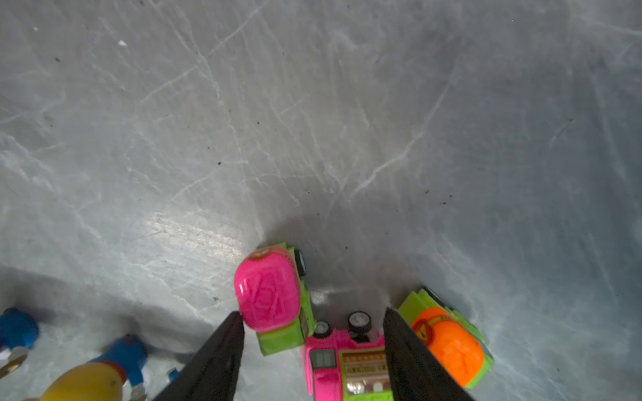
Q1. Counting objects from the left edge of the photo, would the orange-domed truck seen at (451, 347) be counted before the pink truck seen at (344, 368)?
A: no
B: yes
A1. A

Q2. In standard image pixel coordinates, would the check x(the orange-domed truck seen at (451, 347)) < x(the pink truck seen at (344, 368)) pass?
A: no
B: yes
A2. A

